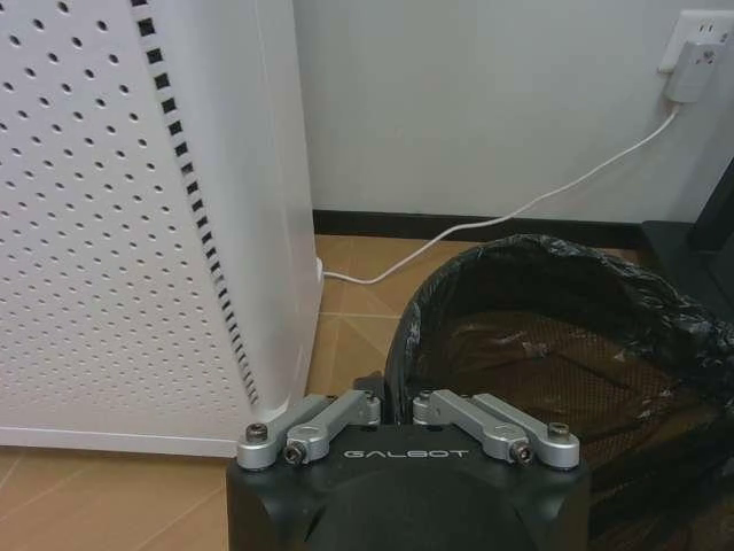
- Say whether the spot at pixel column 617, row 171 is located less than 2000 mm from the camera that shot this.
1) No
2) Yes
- 2
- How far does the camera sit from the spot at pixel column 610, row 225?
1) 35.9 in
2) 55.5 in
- 1
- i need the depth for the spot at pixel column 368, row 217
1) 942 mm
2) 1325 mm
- 1
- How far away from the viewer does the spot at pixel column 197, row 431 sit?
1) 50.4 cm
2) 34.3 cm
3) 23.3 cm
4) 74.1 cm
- 1
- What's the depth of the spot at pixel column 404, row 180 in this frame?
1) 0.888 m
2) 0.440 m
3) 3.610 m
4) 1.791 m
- 1
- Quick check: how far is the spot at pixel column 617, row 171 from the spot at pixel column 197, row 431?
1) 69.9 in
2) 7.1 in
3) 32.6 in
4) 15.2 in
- 3
